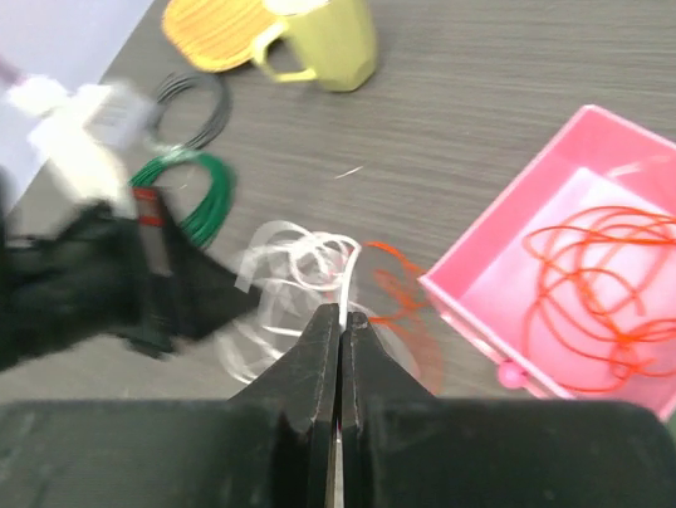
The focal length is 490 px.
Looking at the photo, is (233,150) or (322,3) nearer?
(322,3)

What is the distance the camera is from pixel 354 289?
1.342 feet

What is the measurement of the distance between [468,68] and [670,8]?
0.173 meters

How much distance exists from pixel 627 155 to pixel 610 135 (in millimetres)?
19

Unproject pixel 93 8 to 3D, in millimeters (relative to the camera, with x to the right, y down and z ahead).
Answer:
(-348, -350, 712)

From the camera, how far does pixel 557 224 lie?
1.205ft

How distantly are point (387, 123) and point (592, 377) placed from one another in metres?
0.284

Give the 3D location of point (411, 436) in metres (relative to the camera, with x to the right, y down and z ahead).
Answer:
(0.005, 0.012, 0.033)

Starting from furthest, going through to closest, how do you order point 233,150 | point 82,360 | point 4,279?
point 233,150 → point 82,360 → point 4,279

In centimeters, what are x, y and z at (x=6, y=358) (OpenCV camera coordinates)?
(-15.3, 4.8, 22.8)

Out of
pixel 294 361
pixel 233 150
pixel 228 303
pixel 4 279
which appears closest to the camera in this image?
pixel 294 361

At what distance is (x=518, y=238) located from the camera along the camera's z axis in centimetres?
37.3

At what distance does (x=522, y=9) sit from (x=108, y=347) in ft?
1.688

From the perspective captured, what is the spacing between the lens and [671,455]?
32mm

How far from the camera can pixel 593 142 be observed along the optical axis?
1.131 ft

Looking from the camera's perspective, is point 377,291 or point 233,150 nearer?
point 377,291

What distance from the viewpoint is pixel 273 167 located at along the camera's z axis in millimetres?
498

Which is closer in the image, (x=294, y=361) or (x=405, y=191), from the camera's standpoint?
(x=294, y=361)

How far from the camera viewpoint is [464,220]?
40.1cm

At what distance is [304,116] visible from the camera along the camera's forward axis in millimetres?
513

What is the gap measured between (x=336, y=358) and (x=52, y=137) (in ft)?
0.732

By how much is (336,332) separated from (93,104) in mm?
200

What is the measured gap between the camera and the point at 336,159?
0.475 meters
